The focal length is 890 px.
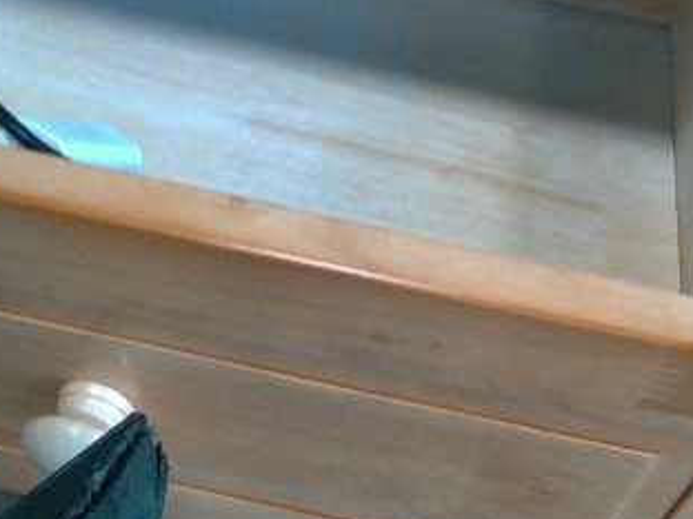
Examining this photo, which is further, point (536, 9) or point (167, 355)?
point (536, 9)

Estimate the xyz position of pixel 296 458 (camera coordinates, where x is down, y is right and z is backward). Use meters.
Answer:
(0.053, -0.013, -0.240)

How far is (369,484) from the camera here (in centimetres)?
24.3

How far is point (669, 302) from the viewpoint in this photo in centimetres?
18.0

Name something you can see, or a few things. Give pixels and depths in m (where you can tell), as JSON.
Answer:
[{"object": "charger", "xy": [83, 145]}, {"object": "drawer", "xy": [385, 265], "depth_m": 0.183}]

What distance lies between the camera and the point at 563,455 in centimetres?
21.2

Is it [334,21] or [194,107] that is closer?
[194,107]

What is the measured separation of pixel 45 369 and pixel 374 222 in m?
0.145

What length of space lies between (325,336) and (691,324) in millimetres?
78

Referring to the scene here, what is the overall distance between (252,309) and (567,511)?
0.104 m

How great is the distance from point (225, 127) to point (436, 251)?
204 millimetres

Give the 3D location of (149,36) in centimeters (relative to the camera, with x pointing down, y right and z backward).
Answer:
(-10.1, -8.8, -40.5)

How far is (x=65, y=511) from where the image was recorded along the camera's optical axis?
0.271 ft

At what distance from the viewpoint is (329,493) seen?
0.251m

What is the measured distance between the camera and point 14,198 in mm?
190

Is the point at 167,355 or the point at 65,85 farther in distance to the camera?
the point at 65,85

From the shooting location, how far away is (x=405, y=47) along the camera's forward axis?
41.4 cm

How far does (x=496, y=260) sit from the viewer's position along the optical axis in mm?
185
